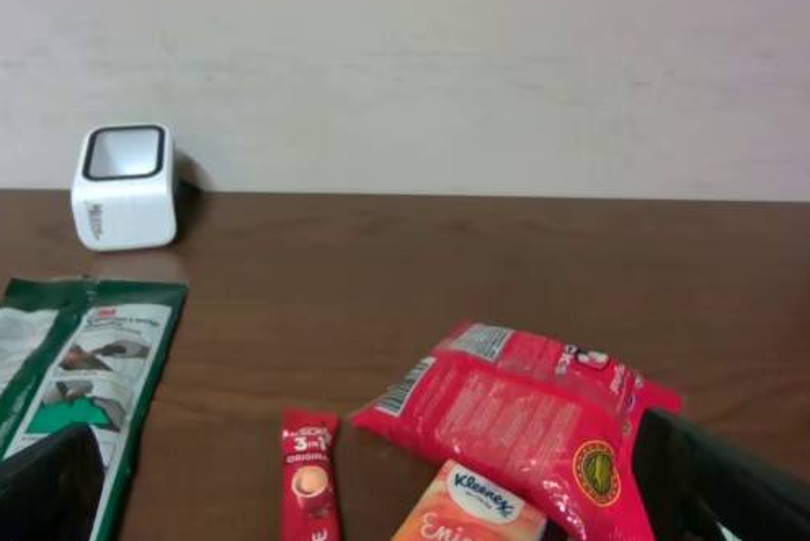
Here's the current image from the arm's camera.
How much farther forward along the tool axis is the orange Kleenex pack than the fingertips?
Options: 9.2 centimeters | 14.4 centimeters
9.2 centimeters
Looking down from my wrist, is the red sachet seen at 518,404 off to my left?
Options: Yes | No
No
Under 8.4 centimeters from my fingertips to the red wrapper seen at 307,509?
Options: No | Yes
No
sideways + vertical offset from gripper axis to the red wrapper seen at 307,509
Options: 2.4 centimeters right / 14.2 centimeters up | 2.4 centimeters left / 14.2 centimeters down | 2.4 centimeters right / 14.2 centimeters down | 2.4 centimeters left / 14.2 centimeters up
2.4 centimeters left / 14.2 centimeters down
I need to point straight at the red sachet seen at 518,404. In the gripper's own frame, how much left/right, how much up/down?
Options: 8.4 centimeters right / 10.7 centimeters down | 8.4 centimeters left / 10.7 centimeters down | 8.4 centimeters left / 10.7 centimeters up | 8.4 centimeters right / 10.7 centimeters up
8.4 centimeters right / 10.7 centimeters down
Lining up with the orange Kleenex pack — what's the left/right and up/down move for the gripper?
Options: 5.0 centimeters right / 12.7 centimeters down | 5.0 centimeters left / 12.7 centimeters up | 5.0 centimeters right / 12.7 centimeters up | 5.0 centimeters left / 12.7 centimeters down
5.0 centimeters right / 12.7 centimeters down
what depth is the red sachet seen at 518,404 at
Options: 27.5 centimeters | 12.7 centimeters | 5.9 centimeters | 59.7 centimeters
27.5 centimeters
